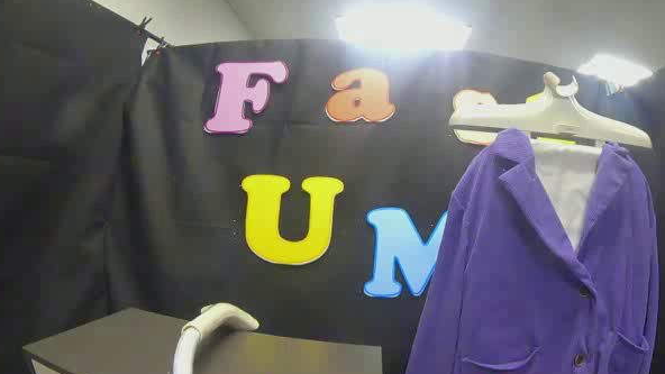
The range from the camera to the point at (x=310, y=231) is 1.088 meters.
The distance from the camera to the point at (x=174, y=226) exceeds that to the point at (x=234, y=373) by 0.665 meters.
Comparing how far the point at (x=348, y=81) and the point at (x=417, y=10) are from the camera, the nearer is the point at (x=348, y=81).
